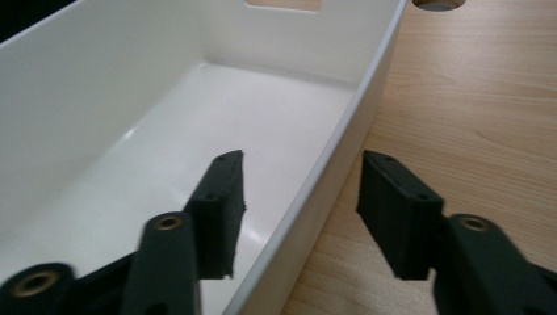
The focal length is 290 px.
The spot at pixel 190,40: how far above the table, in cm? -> 2.9 centimeters
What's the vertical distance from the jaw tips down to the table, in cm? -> 6.4 centimeters
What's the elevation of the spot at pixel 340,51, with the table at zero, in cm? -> 3.0 centimeters
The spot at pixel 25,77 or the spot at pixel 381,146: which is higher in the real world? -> the spot at pixel 25,77
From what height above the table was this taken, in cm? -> 15.6 centimeters
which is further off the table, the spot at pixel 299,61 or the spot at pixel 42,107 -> the spot at pixel 42,107
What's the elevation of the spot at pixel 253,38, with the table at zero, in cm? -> 3.0 centimeters
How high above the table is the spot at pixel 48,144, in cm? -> 3.5 centimeters
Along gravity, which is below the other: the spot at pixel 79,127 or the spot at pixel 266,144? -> the spot at pixel 266,144
